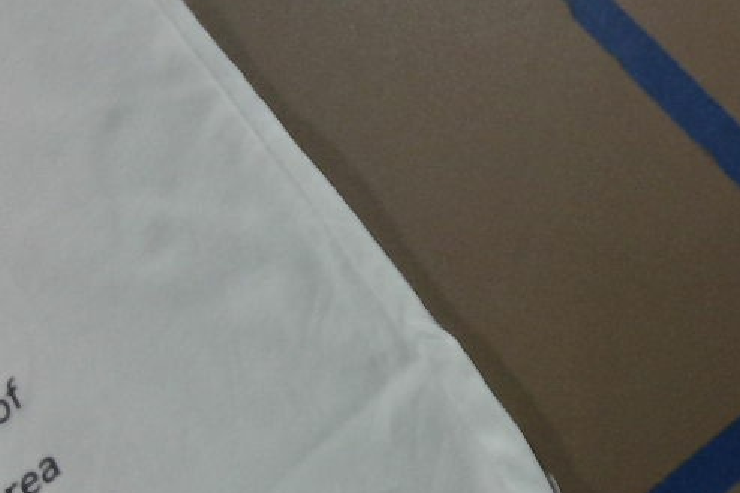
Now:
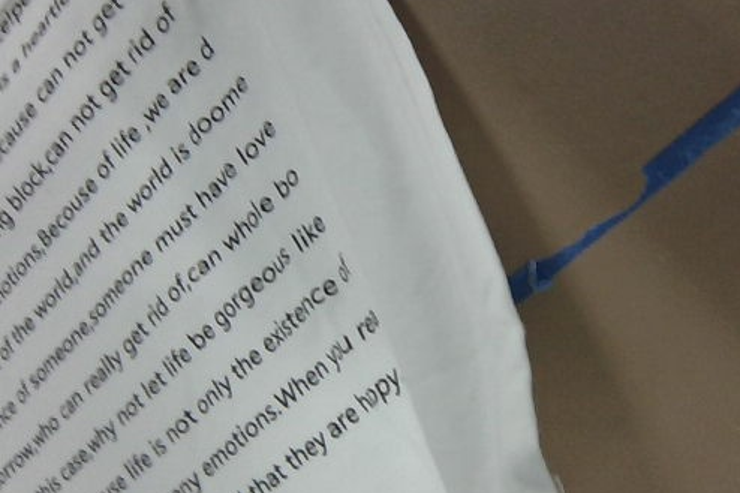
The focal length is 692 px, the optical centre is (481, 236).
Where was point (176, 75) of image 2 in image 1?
out of view
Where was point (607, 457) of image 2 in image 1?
out of view
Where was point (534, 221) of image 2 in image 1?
out of view
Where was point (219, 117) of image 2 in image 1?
out of view
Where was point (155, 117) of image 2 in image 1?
out of view
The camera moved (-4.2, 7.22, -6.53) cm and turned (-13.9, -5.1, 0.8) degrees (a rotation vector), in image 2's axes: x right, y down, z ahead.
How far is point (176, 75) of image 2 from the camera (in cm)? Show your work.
Match in image 1: out of view, so can't triangulate
Depth by eye: about 25.8 cm
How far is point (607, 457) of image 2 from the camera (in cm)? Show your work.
Match in image 1: out of view, so can't triangulate
Depth by eye: about 25.2 cm
